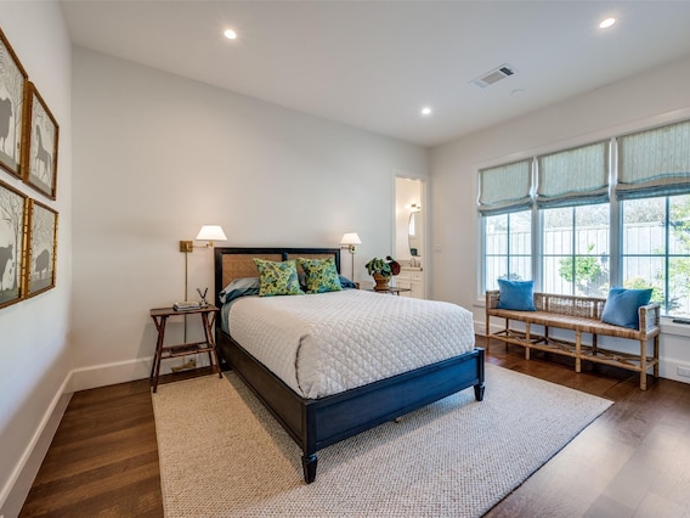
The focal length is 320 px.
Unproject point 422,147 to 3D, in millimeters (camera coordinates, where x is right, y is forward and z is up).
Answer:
(1297, 5410, 1867)

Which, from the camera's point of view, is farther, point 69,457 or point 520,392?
point 520,392

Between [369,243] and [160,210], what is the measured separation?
2.74 metres

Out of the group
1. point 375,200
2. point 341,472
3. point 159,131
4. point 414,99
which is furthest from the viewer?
point 375,200

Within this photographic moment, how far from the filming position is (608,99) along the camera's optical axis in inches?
136

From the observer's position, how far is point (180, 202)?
3.30 metres

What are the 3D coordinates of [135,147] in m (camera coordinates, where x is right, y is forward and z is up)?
(-2.01, 3.09, 1.07)

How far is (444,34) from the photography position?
8.74 ft

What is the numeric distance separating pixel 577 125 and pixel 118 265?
5106 millimetres

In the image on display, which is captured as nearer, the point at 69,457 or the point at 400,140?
the point at 69,457

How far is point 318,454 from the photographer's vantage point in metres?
1.95

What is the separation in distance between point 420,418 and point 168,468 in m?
1.63

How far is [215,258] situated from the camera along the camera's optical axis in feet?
11.5

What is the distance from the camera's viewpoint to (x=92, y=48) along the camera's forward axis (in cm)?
288

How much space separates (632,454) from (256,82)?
169 inches

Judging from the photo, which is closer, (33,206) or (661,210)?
(33,206)

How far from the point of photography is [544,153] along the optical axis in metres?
4.04

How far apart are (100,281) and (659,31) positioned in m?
5.20

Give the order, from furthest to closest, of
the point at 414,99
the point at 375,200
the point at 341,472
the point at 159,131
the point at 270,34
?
the point at 375,200 → the point at 414,99 → the point at 159,131 → the point at 270,34 → the point at 341,472

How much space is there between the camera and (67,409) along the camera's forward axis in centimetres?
248

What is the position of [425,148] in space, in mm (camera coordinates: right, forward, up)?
(1369, 5453, 1861)

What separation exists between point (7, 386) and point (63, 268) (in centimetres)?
134

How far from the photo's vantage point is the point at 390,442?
2.04m
